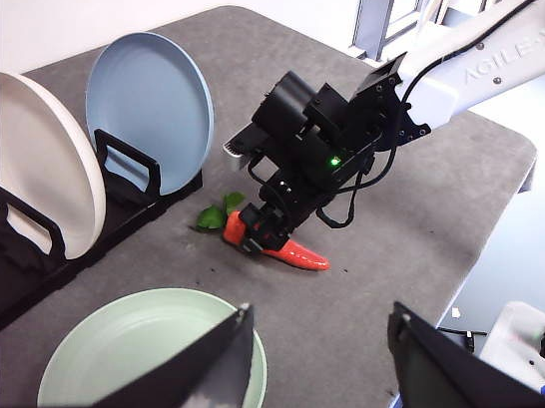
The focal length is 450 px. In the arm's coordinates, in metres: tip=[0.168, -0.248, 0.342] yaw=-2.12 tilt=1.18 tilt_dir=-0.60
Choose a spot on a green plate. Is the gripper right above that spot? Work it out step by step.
Green plate: pixel (134, 333)
Going straight down, the gripper lands: below the image
Error right in the image ≈ -0.154 m
Error up in the image ≈ 0.191 m
Image right, in the arm's axes = (cos(yaw), sin(yaw)) = (cos(-2.12), sin(-2.12)) = (-0.522, -0.853)
Image up, in the arm's axes = (-sin(yaw), cos(yaw)) = (0.853, -0.522)
Move = error right · image right + error up · image up = -0.154 · (-0.522, -0.853) + 0.191 · (0.853, -0.522) = (0.243, 0.032) m
Goal = tip + move = (0.168, -0.248) + (0.243, 0.032) = (0.411, -0.216) m
Length of the move = √(0.243² + 0.032²) = 0.245 m
Lined up (within 0.02 m)? 0.245 ≥ 0.02, so no
